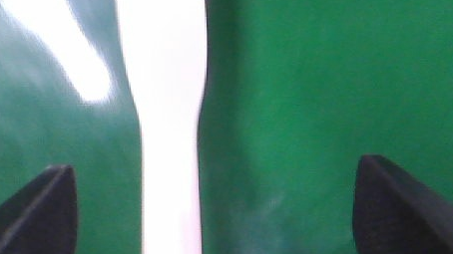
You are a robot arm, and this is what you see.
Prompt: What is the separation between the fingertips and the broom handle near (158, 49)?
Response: The gap is 93 millimeters.

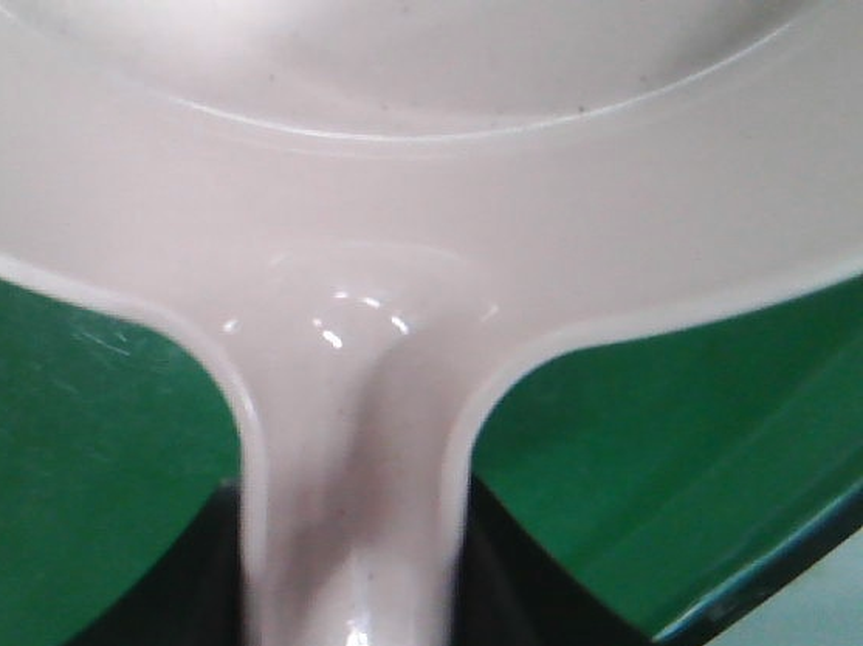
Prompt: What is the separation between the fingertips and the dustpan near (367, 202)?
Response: The gap is 60 millimeters.

